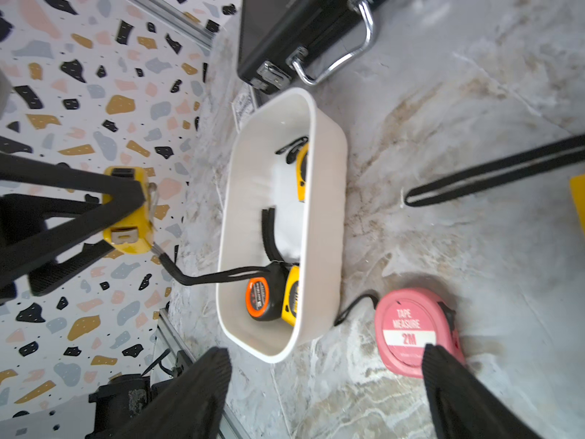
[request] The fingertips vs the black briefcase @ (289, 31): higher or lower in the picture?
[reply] Lower.
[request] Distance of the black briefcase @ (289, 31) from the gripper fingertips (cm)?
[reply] Around 32.0 centimetres.
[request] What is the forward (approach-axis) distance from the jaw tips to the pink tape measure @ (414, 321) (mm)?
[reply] Around 67 millimetres.
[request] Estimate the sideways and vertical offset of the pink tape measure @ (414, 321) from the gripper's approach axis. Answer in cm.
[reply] 6.2 centimetres to the right, 5.4 centimetres down.
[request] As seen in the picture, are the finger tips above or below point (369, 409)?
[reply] Above.
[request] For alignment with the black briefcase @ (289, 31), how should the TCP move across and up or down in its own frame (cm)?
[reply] 4.6 centimetres to the left, 14.1 centimetres up.
